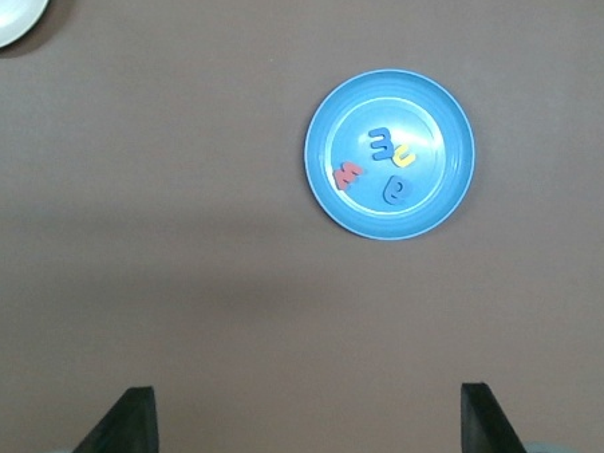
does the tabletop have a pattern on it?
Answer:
no, it's a plain brownish-grey surface with some soft shadows.
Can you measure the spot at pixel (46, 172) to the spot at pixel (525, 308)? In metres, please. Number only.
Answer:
0.608
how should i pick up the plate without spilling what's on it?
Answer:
grip the rim and keep it level
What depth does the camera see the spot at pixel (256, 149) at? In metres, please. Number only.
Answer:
0.625
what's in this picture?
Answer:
a blue plate holding a few colorful foam-like letters sits on a brownish-grey surface, with part of a white object in the top left corner and two dark gripper fingers at the bottom.
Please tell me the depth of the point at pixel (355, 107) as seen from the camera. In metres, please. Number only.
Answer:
0.605
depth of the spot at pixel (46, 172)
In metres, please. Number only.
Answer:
0.648
